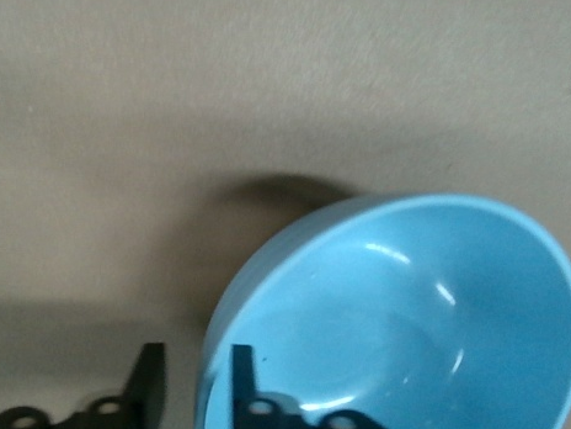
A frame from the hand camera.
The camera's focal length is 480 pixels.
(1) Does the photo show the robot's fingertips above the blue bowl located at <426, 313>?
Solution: no
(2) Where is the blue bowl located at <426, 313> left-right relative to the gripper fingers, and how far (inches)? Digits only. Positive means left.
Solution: -3.5
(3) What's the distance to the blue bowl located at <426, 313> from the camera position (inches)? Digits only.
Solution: 7.3
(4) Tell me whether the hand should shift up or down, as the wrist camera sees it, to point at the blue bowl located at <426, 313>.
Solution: up
